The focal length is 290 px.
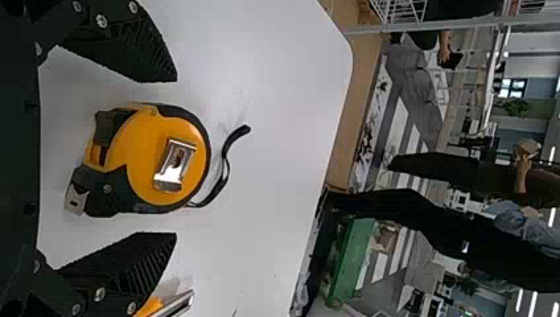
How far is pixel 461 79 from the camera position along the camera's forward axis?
5.04 meters

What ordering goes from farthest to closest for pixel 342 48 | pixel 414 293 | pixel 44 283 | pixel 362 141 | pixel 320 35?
pixel 414 293 → pixel 362 141 → pixel 342 48 → pixel 320 35 → pixel 44 283

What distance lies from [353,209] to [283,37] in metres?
2.09

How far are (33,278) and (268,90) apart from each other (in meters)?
0.25

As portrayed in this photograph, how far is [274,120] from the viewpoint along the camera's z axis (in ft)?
1.07

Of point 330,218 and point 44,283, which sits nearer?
point 44,283

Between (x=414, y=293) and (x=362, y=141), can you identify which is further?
(x=414, y=293)

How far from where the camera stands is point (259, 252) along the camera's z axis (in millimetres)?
355

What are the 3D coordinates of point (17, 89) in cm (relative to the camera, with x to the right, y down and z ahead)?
(-9.3, -2.4, 10.1)

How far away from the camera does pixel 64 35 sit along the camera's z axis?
119 millimetres

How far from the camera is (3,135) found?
3.86 inches

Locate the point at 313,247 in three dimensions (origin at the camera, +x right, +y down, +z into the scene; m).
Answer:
(0.258, 0.697, 2.204)

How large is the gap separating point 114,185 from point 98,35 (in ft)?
0.27

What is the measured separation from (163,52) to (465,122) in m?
8.15

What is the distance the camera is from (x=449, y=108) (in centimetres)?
600.7

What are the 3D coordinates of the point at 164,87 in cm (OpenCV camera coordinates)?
(-8.8, -5.3, 21.7)

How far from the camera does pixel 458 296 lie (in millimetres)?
9296

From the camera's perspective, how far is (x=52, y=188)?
0.564 ft

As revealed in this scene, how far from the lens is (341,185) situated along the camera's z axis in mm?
2181

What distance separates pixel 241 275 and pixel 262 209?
3.15 inches

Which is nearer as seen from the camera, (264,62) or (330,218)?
(264,62)

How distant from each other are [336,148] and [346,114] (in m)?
0.26

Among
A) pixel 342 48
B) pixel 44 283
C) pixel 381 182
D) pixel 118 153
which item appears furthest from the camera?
pixel 381 182
